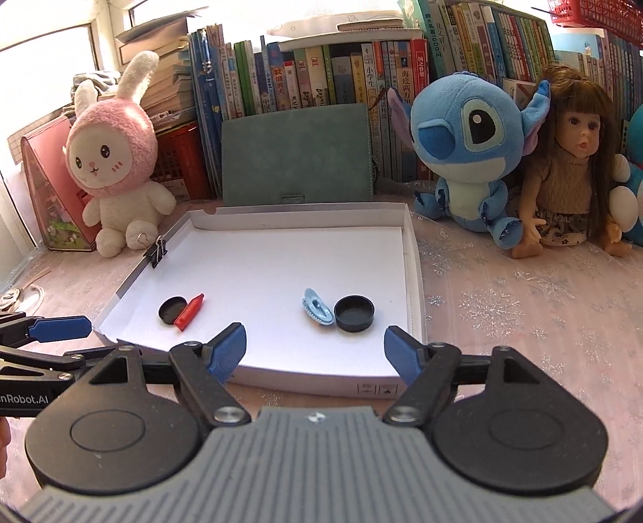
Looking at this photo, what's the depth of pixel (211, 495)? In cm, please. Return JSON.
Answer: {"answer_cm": 3.4}
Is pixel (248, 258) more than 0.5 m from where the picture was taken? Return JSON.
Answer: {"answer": false}
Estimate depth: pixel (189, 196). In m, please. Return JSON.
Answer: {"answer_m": 0.485}
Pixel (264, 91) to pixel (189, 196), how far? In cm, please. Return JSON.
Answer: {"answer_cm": 22.1}
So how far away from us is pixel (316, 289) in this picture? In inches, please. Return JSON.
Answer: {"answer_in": 11.4}
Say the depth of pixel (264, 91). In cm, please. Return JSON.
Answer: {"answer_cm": 40.4}
